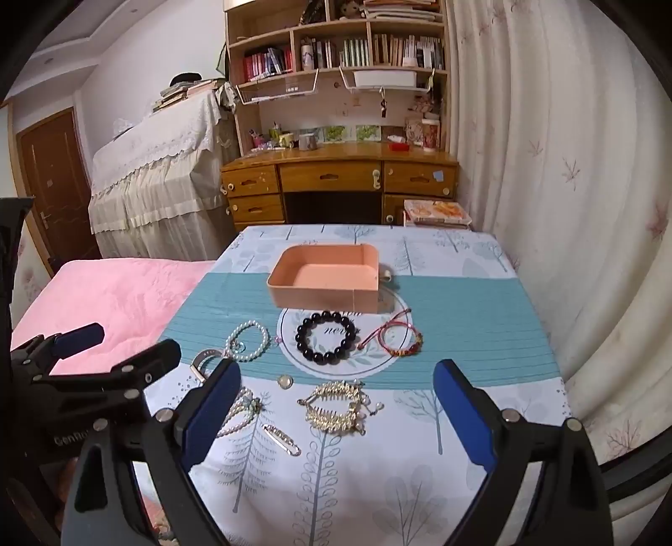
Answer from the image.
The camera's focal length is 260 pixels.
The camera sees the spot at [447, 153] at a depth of 1.111 meters.
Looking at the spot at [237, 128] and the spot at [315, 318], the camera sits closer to the spot at [315, 318].
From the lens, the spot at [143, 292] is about 0.700 meters away.
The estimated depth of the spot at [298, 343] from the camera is 0.351 meters.
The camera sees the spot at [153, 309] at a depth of 0.633 meters.
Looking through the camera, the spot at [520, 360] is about 0.295 meters away.
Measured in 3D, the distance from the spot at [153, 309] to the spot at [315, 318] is 0.579 meters.
